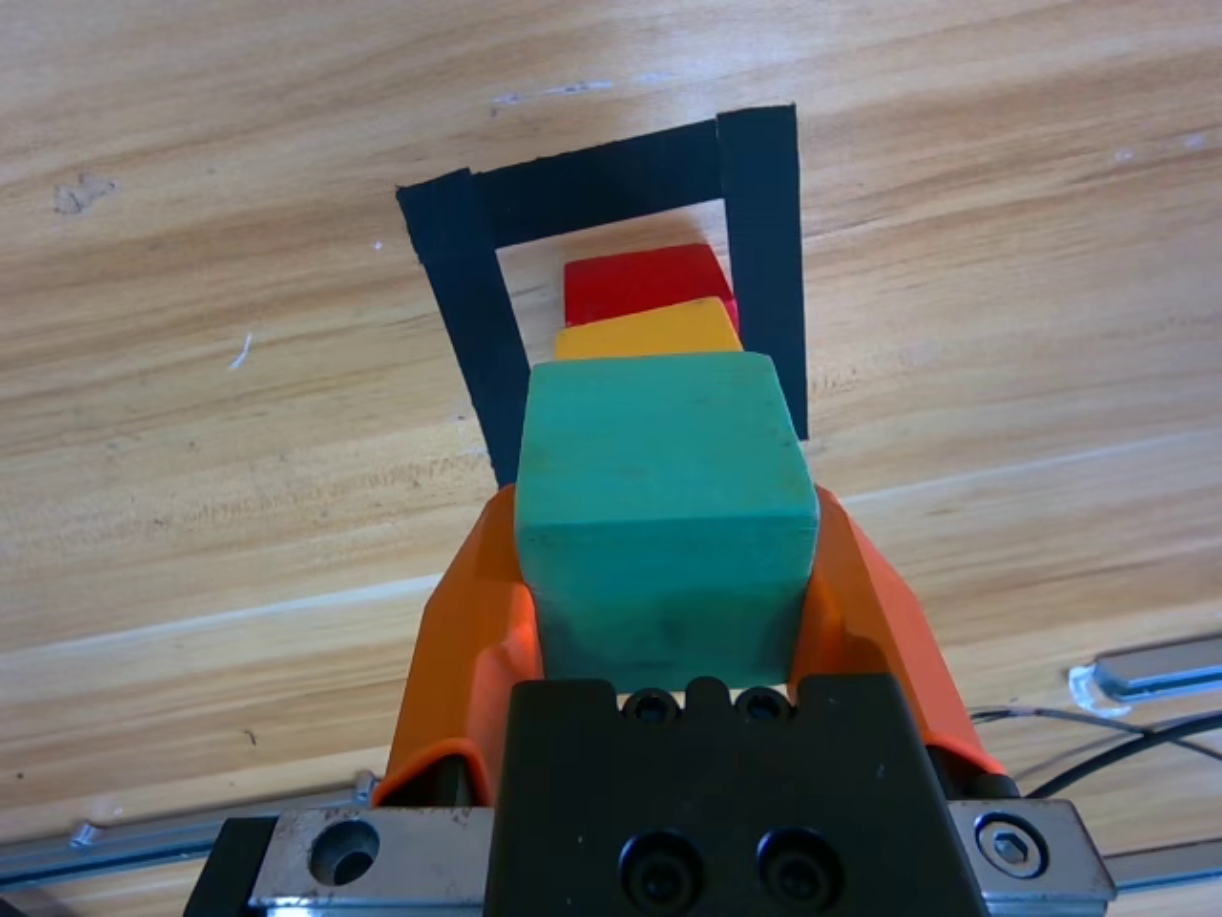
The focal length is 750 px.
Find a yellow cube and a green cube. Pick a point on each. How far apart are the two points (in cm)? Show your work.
Yellow cube: pixel (648, 335), depth: about 16.2 cm
Green cube: pixel (659, 512), depth: about 10.3 cm
Offset in the image plane: about 3.5 cm
Depth offset = 16.2 - 10.3 = 5.9 cm
Total distance = sqrt(offset in the image plane^2 + depth offset^2) = sqrt(3.5^2 + 5.9^2) = 6.9 cm
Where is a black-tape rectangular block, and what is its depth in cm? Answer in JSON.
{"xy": [594, 182], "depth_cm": 19.3}
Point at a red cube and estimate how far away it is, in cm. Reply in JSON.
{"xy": [644, 281], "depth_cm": 18.9}
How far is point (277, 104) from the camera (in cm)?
17.8
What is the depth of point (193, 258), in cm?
19.8
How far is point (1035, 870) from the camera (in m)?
0.071
